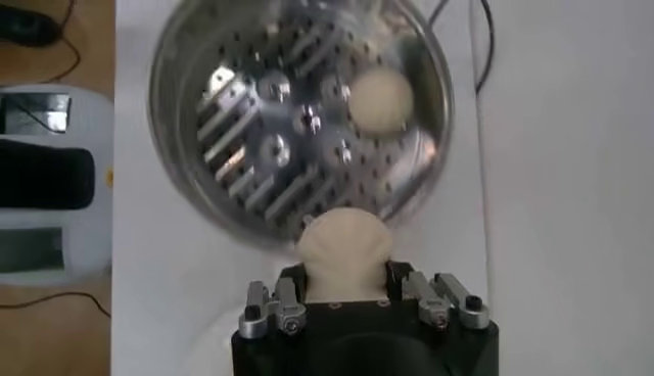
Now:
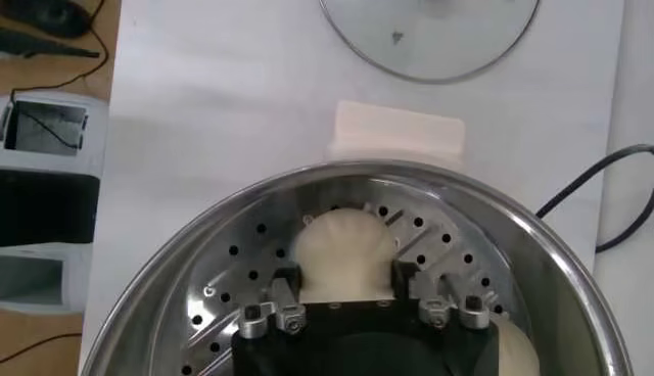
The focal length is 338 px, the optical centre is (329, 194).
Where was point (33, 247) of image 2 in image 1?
[32, 218]
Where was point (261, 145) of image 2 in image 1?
hidden
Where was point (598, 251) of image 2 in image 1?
[477, 92]
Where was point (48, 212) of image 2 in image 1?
[46, 178]
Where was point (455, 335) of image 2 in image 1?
on the gripper
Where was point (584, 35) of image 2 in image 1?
out of view
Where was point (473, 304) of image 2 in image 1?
on the gripper
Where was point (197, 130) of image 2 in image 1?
hidden
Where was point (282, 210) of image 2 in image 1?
[250, 19]
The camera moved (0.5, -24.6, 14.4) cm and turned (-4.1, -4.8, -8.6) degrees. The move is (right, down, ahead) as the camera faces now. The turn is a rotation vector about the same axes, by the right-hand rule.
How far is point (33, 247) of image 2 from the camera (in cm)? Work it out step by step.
Same point in image 1: (32, 218)
Lens distortion: small
With the camera's turn undone = (32, 218) rotated by (4.1, 4.8, 8.6) degrees = (80, 153)
Shift in y = 153 - 247 = -94 px
Pixels from centre = 153 - 194 = -41 px
Depth = (focal length * move down - pixels from centre * move ahead) / shift = (338 * (-24.6) - (-41) * 14.4) / (-94) = (-8314.8 - (-590.4)) / (-94) = -7724.4 / (-94) = 82.2 cm
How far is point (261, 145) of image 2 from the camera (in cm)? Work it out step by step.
Same point in image 1: hidden, so can't triangulate
Depth by eye ~ 36.7 cm
